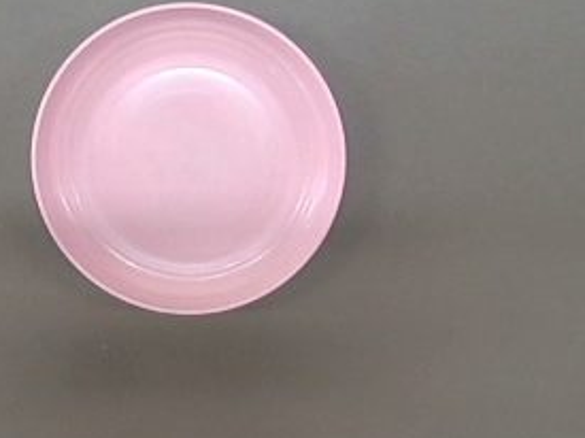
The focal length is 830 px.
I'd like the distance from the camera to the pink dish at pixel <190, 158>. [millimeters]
~536mm
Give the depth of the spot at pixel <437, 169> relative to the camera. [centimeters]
~55.9cm
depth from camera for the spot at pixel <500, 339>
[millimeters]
~587mm
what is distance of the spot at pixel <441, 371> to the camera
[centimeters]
~58.7cm
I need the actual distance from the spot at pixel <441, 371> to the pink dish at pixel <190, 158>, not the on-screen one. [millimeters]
~229mm
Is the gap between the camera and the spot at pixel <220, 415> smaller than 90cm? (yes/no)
yes
